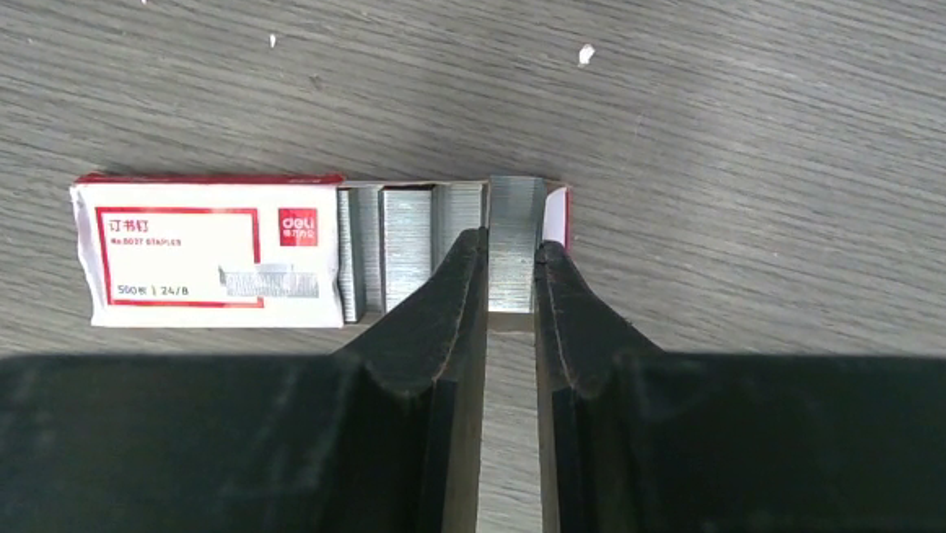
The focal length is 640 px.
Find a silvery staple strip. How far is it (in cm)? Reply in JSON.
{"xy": [515, 198], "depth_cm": 15.6}
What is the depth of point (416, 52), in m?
0.163
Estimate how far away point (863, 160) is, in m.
0.166
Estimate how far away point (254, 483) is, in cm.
3.1
